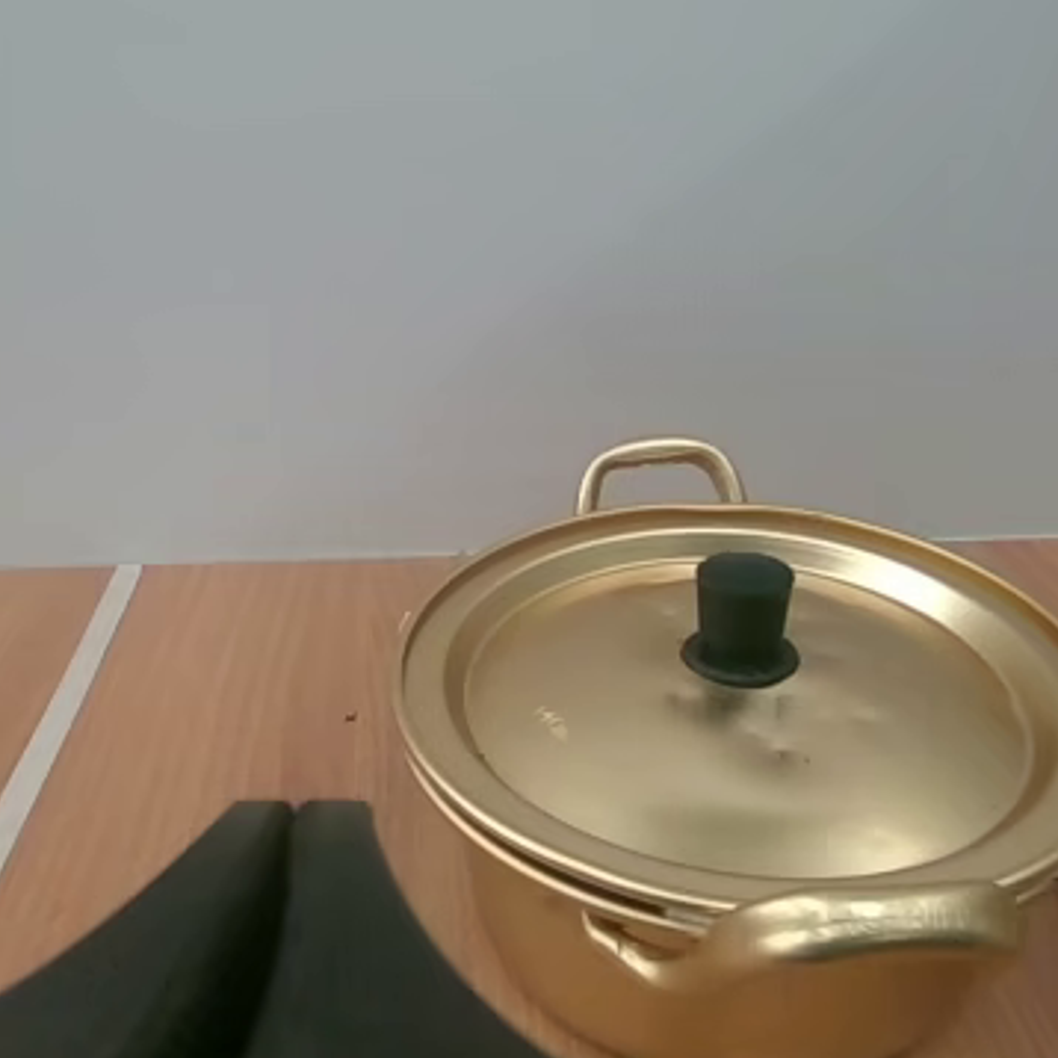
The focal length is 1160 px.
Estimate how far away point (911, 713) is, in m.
0.261
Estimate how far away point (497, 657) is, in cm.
29.8
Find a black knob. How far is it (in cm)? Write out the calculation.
Pixel: (743, 613)
Endpoints: (740, 554), (740, 687)
Apparent size = 687 - 554 = 133 px
Physical size: about 3.1 cm
Distance = focal length * physical size / apparent size = 1160 * 3.1 / 133 = 27.0 cm
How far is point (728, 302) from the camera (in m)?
0.440
